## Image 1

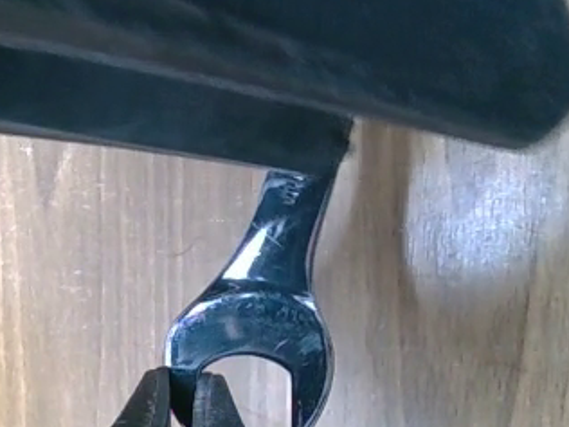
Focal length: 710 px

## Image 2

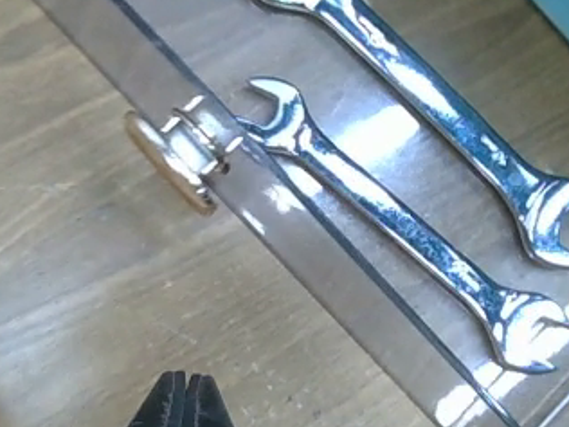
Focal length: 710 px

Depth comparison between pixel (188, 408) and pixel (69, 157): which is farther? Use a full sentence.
Of pixel (188, 408) and pixel (69, 157), the one farther from the camera is pixel (69, 157).

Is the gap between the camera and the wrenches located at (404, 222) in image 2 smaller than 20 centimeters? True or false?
false

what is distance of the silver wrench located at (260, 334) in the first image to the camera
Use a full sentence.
In camera coordinates, the silver wrench located at (260, 334) in the first image has a depth of 14 centimeters.

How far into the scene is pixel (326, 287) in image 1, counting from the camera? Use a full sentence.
Along the camera's viewing axis, pixel (326, 287) in image 1 is 19 centimeters out.

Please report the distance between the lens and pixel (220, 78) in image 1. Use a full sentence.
The camera sees pixel (220, 78) in image 1 at a depth of 7 centimeters.

